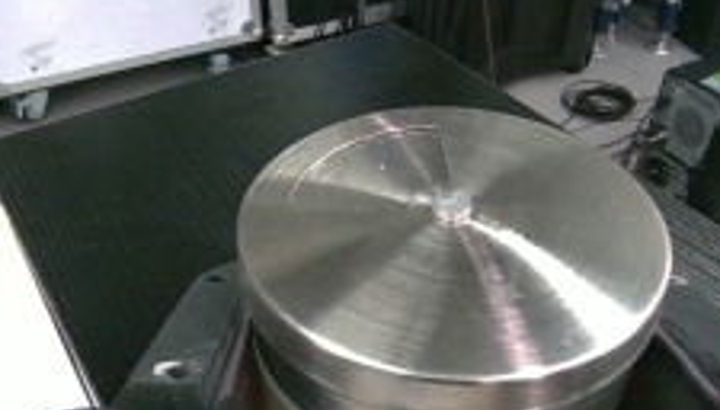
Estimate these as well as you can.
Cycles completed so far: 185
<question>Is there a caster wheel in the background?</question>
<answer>Yes, at the upper left</answer>
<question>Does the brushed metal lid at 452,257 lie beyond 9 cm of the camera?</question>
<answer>No.</answer>
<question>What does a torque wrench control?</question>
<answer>How tightly a fastener is turned</answer>
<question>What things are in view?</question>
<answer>Round metal disc, dark ridged surface, wheeled case, coiled cable</answer>
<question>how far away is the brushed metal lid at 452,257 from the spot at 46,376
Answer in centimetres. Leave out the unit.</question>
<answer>45.2</answer>
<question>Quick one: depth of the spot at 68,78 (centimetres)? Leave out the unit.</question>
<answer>188.9</answer>
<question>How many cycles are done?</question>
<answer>185 cycles have been completed so far.</answer>
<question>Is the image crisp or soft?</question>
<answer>Soft and slightly blurry</answer>
